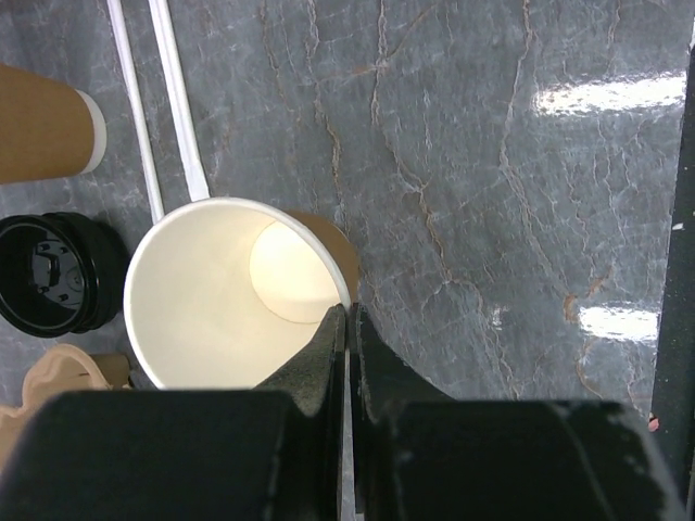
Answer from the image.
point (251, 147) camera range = 27cm.
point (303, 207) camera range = 26cm.
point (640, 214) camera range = 19cm.
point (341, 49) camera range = 23cm.
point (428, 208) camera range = 23cm.
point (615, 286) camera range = 20cm.
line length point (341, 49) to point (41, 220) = 23cm.
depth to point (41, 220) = 29cm.
